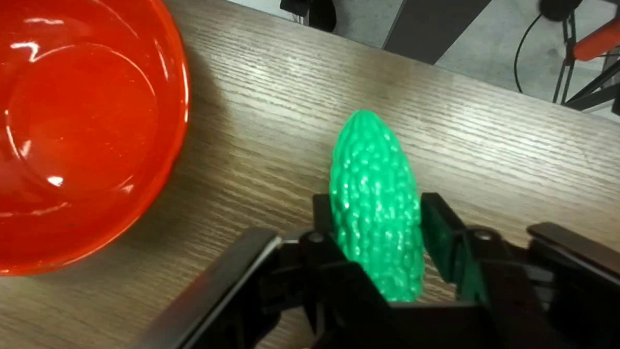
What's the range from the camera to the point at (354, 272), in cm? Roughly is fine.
10 centimeters.

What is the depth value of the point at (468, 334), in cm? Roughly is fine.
9 centimeters.

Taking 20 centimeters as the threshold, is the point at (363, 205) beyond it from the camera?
No.

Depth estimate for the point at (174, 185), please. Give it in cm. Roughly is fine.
23 centimeters.

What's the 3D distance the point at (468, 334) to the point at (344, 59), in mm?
181 millimeters.

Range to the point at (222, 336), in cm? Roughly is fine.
9 centimeters.

